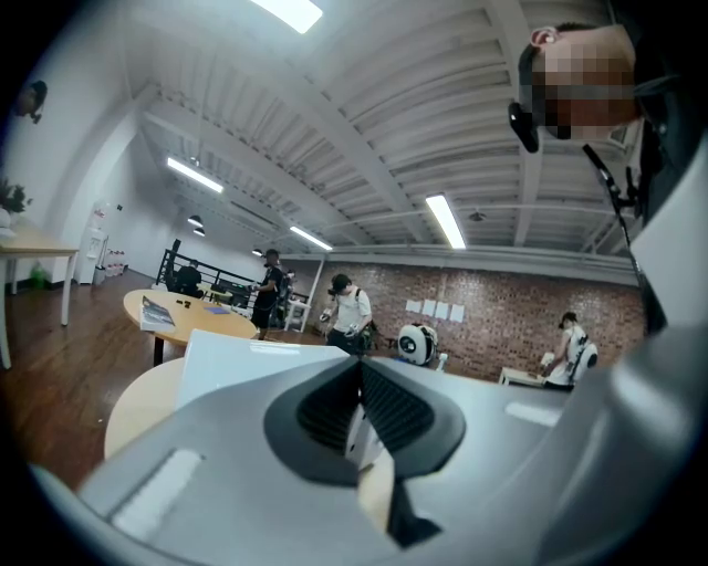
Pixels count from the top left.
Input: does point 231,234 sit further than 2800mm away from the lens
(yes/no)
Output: yes
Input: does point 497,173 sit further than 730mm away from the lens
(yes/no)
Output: yes
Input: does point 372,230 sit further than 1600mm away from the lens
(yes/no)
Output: yes
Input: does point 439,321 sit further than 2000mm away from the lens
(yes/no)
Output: yes
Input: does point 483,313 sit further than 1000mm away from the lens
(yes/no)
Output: yes
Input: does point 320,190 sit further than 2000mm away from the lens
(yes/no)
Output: yes
